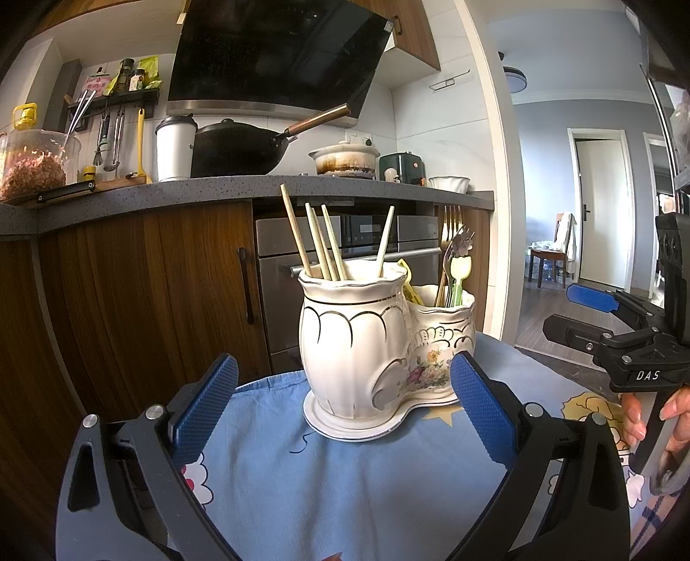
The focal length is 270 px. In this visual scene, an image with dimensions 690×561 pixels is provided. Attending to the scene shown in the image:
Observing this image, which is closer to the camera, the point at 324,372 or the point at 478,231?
the point at 324,372

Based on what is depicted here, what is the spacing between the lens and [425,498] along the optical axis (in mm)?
140

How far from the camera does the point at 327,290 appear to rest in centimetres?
17.8

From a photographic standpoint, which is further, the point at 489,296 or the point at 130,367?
the point at 489,296

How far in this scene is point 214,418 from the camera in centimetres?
8.1

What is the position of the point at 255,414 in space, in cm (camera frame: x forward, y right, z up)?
(23.7, -8.8, -13.3)

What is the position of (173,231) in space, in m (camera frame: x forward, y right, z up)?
(0.399, -0.299, 0.092)

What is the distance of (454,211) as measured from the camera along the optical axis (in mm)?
865

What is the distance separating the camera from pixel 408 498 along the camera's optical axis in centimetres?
14.3

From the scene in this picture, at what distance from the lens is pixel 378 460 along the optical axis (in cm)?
18.5

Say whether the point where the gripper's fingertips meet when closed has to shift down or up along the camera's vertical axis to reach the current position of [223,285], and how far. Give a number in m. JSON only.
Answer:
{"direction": "up", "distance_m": 0.031}

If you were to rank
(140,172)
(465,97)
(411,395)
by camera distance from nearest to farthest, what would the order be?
1. (411,395)
2. (140,172)
3. (465,97)

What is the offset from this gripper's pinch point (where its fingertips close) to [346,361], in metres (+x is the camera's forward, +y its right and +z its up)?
(0.049, 0.004, -0.020)

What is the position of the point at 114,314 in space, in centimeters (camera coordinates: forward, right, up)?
(34.9, -41.3, -5.6)

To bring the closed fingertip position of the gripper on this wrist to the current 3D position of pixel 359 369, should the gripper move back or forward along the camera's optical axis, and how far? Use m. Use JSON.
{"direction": "forward", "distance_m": 0.049}

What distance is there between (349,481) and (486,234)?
115.6 cm

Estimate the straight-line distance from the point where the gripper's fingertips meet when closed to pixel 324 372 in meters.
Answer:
0.07

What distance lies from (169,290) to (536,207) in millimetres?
3786

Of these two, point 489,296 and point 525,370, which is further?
point 489,296

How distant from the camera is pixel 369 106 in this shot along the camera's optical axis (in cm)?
124.8

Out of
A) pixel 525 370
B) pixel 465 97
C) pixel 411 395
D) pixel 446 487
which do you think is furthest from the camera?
pixel 465 97

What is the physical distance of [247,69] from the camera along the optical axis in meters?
0.74

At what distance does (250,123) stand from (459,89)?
102.0 centimetres

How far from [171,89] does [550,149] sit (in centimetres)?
384.6

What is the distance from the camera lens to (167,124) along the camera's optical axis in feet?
1.13

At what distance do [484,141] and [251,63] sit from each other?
1.06m

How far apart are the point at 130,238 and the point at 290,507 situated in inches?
18.18
